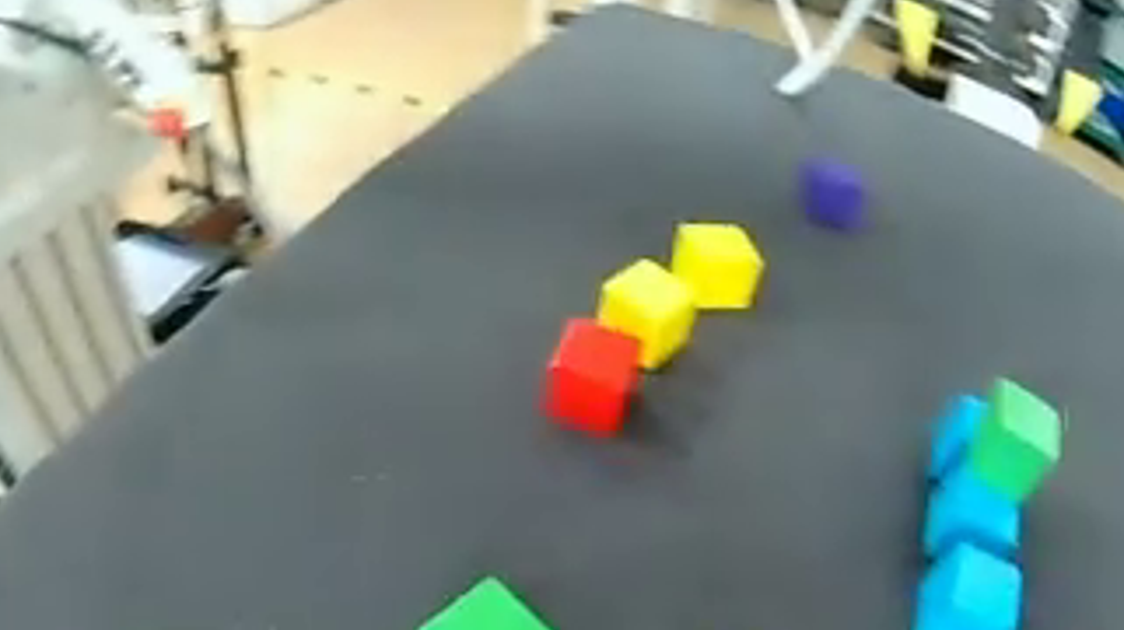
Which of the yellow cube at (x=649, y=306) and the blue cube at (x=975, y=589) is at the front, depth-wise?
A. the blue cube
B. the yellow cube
A. the blue cube
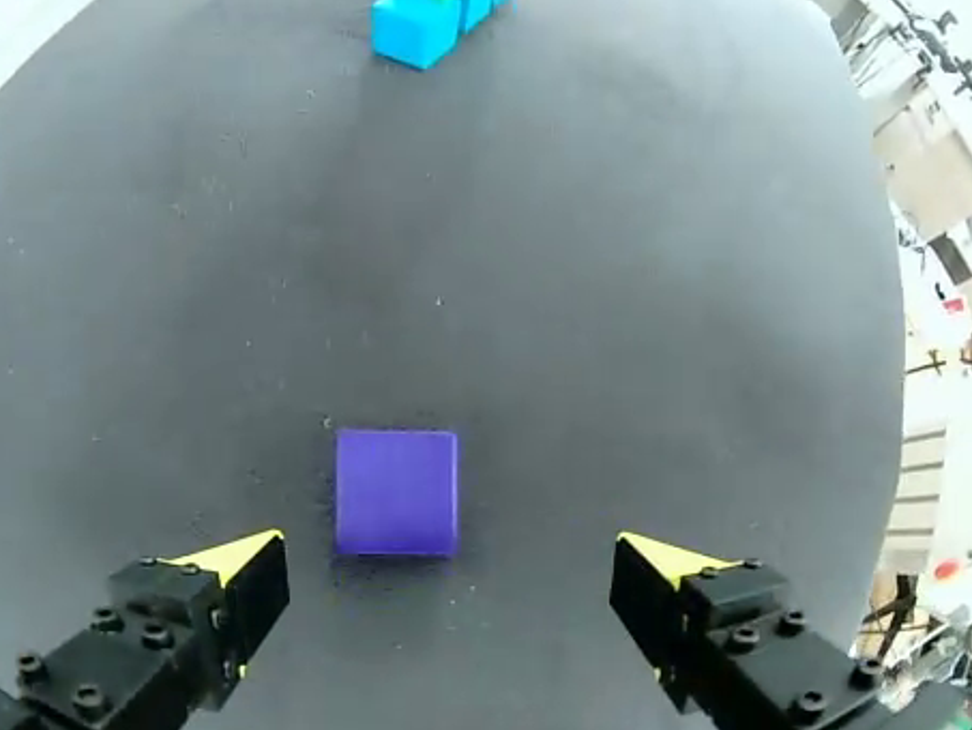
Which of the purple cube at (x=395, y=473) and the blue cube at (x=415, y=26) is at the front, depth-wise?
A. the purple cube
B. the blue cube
A. the purple cube
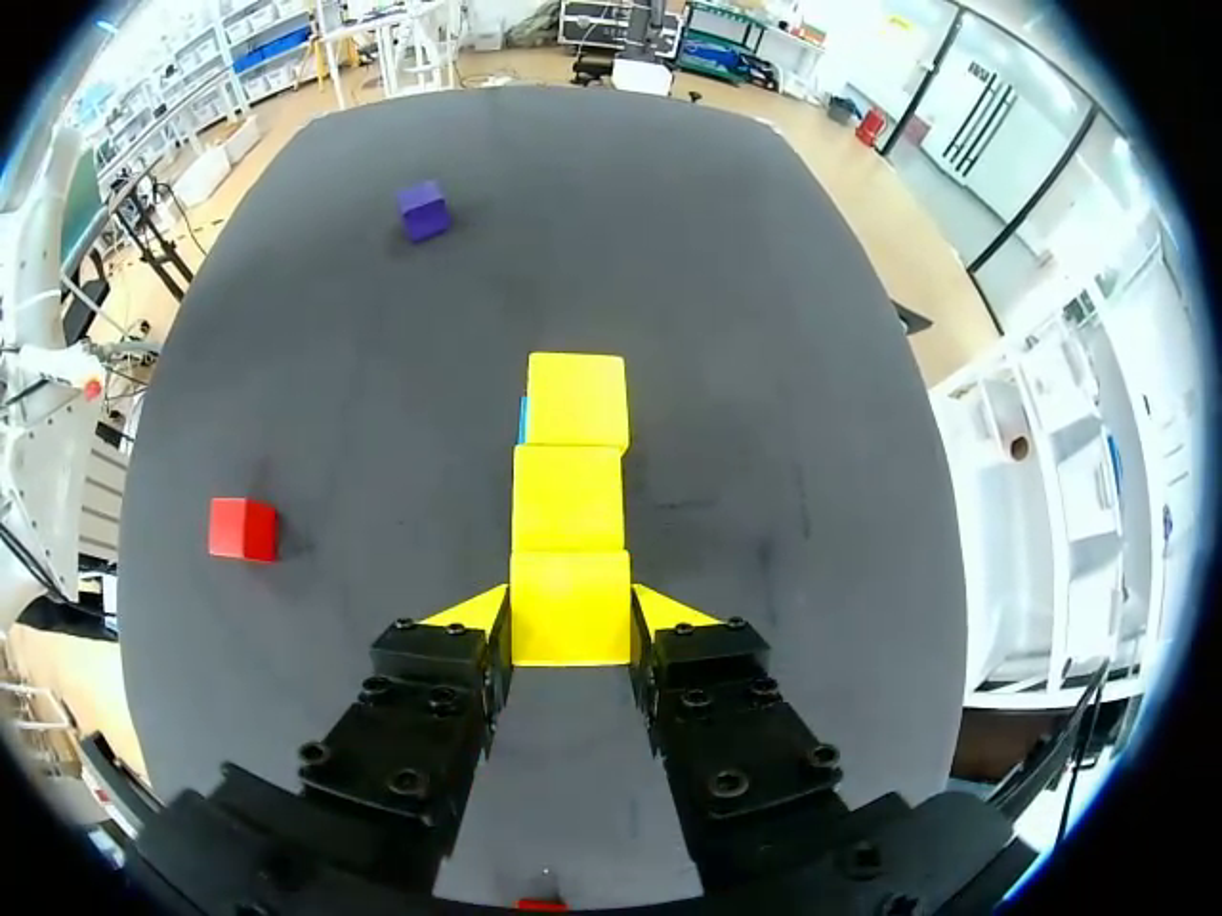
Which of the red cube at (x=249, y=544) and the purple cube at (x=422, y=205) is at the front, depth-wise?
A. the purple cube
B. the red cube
B. the red cube
